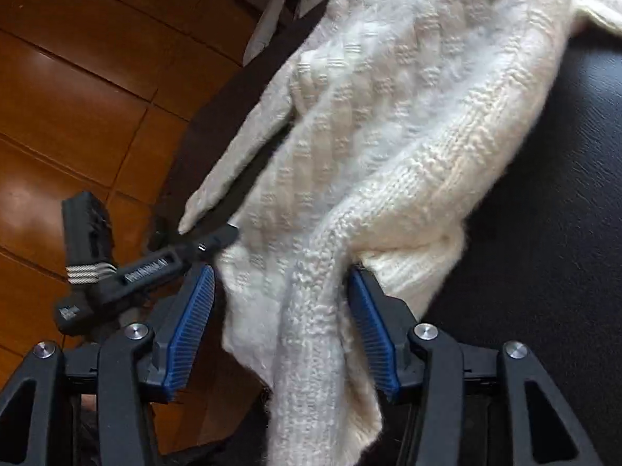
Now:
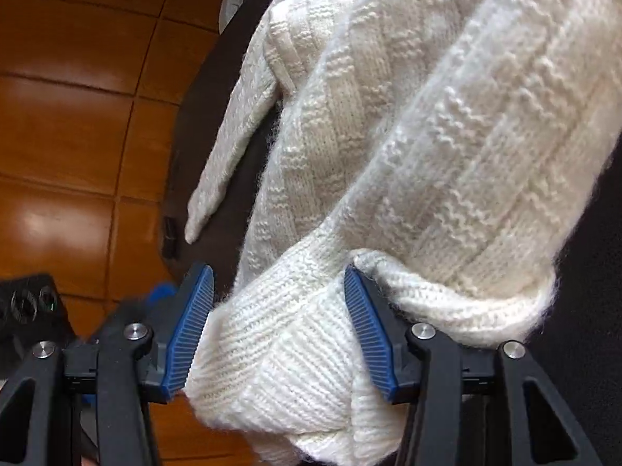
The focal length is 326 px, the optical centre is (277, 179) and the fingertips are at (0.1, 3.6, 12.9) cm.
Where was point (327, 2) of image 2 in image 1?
[342, 57]
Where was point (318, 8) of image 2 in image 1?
[335, 60]
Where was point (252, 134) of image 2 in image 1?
[262, 146]
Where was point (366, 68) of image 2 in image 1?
[359, 98]
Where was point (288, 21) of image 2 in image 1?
[311, 65]
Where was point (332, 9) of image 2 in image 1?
[344, 62]
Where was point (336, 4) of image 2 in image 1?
[348, 59]
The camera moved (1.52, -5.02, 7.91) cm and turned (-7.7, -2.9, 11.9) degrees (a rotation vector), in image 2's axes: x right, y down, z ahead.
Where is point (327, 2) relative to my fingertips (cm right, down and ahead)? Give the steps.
Match in image 1: (342, 57)
Lens distortion: too large to triangulate
Estimated depth ≈ 19.9 cm
Right of the camera ≈ 3.5 cm
Down from the camera ≈ -12.3 cm
Offset = (right, down, depth) - fingertips = (3.5, -12.3, 19.9) - (0.1, 3.6, 12.9) = (3.4, -15.9, 7.0) cm
If I closed now, would that point be between the fingertips? no
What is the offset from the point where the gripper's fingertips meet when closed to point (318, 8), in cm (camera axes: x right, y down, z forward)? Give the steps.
Match in image 1: (335, 60)
Lens distortion: too large to triangulate
Estimated depth ≈ 20.1 cm
Right of the camera ≈ 2.8 cm
Down from the camera ≈ -11.8 cm
Offset = (right, down, depth) - fingertips = (2.8, -11.8, 20.1) - (0.1, 3.6, 12.9) = (2.7, -15.4, 7.2) cm
If I closed now, would that point be between the fingertips? no
